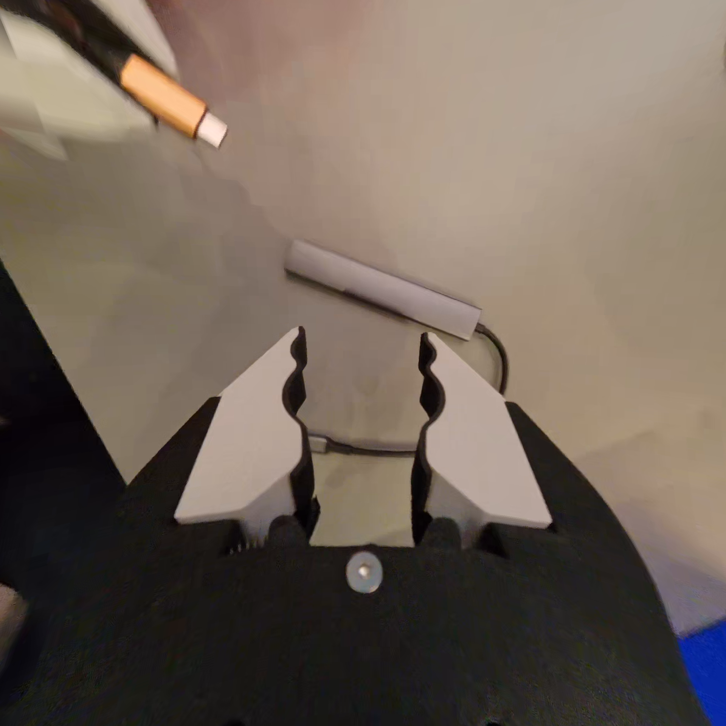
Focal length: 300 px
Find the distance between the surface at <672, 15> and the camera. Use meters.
0.181 m
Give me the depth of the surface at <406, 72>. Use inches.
7.4 in
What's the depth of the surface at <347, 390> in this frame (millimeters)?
195 mm
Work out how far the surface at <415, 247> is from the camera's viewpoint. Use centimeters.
19.1 cm
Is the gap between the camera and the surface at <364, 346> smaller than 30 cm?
yes
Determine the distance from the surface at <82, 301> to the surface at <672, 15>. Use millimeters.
403 mm
